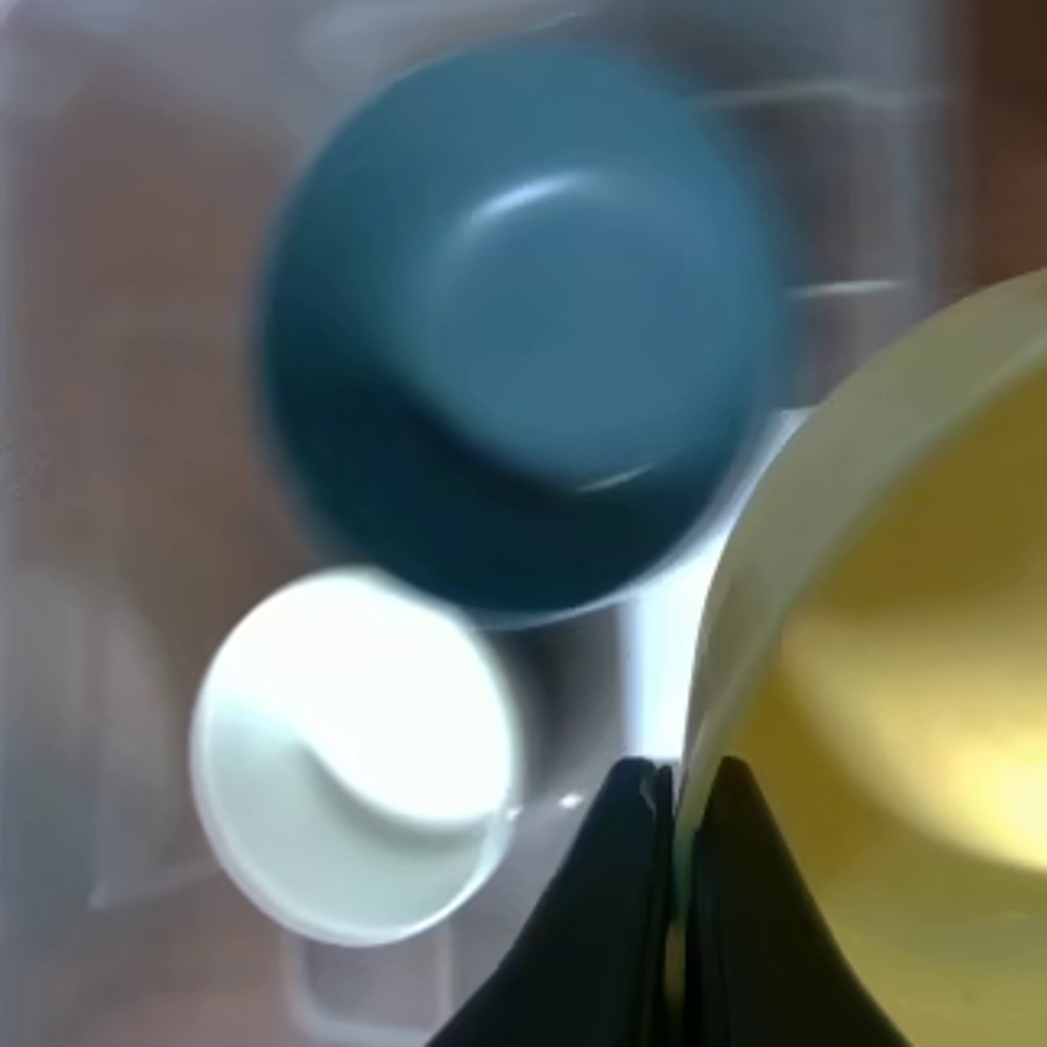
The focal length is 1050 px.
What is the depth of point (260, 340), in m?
0.32
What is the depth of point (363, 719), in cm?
38.6
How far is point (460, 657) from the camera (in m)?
0.37
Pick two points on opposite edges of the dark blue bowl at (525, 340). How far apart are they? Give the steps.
Physical size ≈ 16.2 cm
Edge pixels: (374, 560), (668, 81)
Apparent size = √((668 − 374)² + (560 − 81)²) = 562 px
